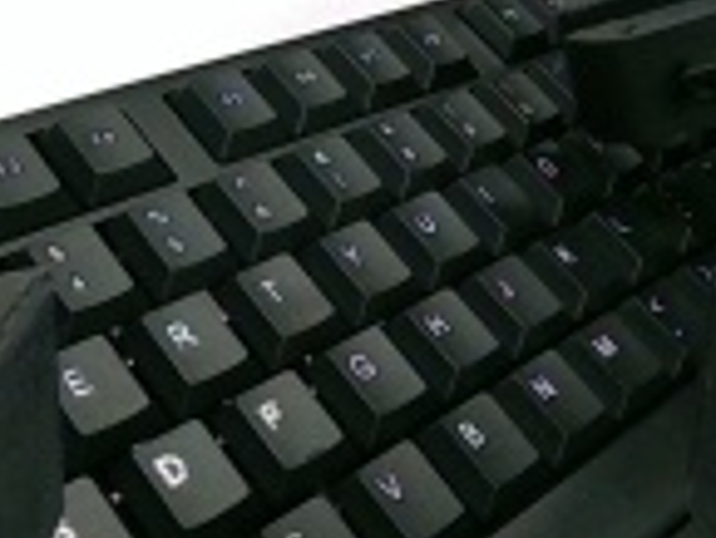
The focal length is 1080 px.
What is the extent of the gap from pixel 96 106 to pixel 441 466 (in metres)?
0.088

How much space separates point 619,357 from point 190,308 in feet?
0.262

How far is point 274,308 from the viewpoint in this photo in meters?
0.175

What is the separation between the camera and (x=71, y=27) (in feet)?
0.770

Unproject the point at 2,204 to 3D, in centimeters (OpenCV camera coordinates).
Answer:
(-5.6, -1.0, 16.7)

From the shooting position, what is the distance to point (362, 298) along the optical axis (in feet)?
0.603

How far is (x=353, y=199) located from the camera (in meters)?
0.198

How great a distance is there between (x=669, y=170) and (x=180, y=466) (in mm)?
140

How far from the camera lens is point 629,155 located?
238 mm

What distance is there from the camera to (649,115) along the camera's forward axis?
0.678 ft

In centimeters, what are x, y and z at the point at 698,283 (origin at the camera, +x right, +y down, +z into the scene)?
(6.8, 0.3, 22.1)

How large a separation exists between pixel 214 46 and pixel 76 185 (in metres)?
0.079

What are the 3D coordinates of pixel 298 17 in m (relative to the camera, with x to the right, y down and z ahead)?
(-0.015, -0.063, 0.266)

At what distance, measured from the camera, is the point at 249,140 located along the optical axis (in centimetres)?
20.0

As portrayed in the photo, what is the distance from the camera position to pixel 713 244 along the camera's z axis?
23.7cm

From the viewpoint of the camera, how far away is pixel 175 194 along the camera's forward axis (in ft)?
0.599

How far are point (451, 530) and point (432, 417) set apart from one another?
2.2 cm

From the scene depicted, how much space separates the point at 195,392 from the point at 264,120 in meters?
0.061
